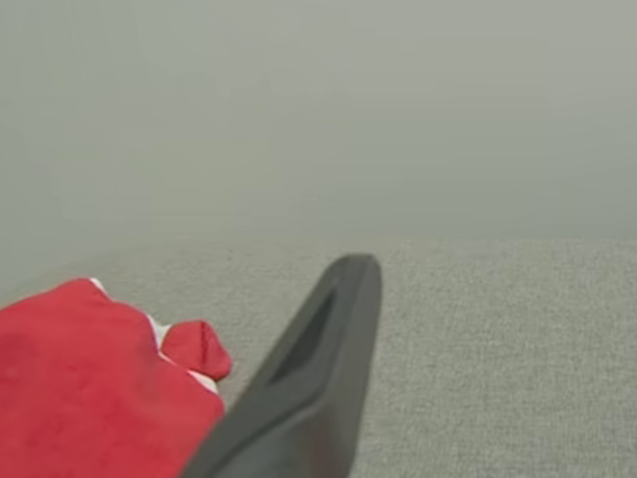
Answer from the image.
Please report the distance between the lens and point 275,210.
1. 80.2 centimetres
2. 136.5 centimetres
1
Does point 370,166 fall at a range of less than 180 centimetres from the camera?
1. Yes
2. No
1
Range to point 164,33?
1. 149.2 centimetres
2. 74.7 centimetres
2
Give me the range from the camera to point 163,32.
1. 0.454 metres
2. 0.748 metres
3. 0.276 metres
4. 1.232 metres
2
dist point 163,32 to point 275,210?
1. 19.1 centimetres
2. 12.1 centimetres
1
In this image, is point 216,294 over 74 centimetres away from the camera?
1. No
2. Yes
1
